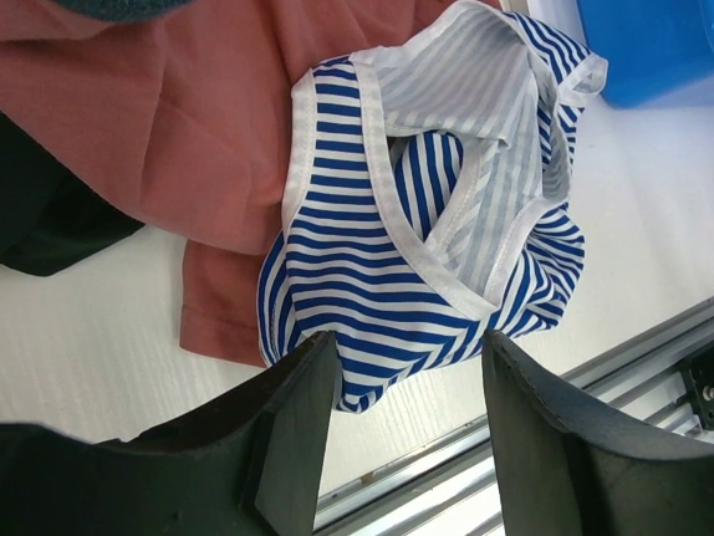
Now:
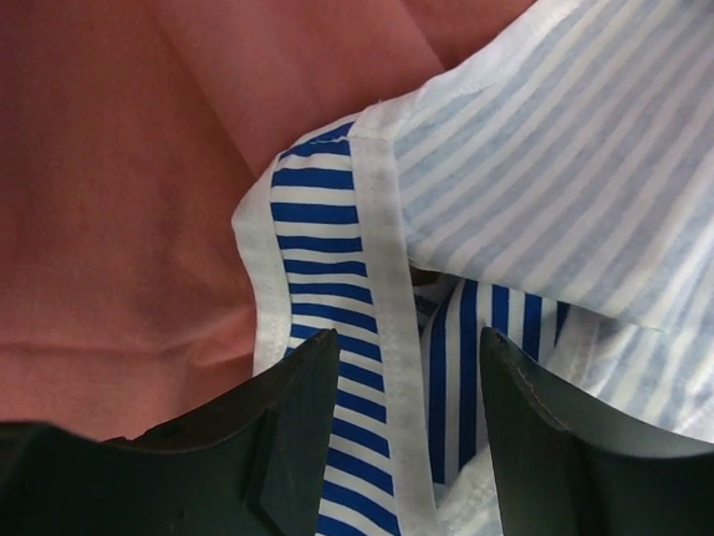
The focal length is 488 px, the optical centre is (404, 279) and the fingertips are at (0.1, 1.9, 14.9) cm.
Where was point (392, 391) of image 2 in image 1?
[380, 200]
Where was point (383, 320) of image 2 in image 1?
[371, 160]
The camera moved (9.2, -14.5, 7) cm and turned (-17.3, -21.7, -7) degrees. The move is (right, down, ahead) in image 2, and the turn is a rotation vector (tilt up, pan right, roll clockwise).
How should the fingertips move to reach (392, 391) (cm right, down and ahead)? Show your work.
Same point in image 1: (380, 200)
Lens distortion: small
Corrected for the turn = (380, 200) rotated by (17.3, 21.7, 7) degrees = (602, 33)
Shift in y = 33 − 391 = -358 px
Pixels from centre = 33 − 279 = -246 px
Depth = (focal length × move down − pixels from centre × move ahead) / shift = (488 × (-14.5) − (-246) × 7) / (-358) = (-7076 − (-1722)) / (-358) = -5354 / (-358) = 15.0 cm
Right of the camera = (x − centre x) × depth / focal length = (392 − 404) × 15.0 / 488 = -0.4 cm
Down from the camera = (y − centre y) × depth / focal length = (391 − 279) × 15.0 / 488 = 3.4 cm
Offset = (right, down, depth) − fingertips = (-0.4, 3.4, 15.0) − (0.1, 1.9, 14.9) = (-0.5, 1.5, 0.1) cm
Is that point where the fingertips would close? maybe
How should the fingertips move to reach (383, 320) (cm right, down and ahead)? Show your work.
Same point in image 1: (371, 160)
Lens distortion: small
Corrected for the turn = (371, 160) rotated by (17.3, 21.7, 7) degrees = (600, -20)
Shift in y = -20 − 320 = -340 px
Pixels from centre = -20 − 279 = -299 px
Depth = (focal length × move down − pixels from centre × move ahead) / shift = (488 × (-14.5) − (-299) × 7) / (-340) = (-7076 − (-2093)) / (-340) = -4983 / (-340) = 14.7 cm
Right of the camera = (x − centre x) × depth / focal length = (383 − 404) × 14.7 / 488 = -0.6 cm
Down from the camera = (y − centre y) × depth / focal length = (320 − 279) × 14.7 / 488 = 1.2 cm
Offset = (right, down, depth) − fingertips = (-0.6, 1.2, 14.7) − (0.1, 1.9, 14.9) = (-0.7, -0.7, -0.2) cm
Is that point where the fingertips would close? yes
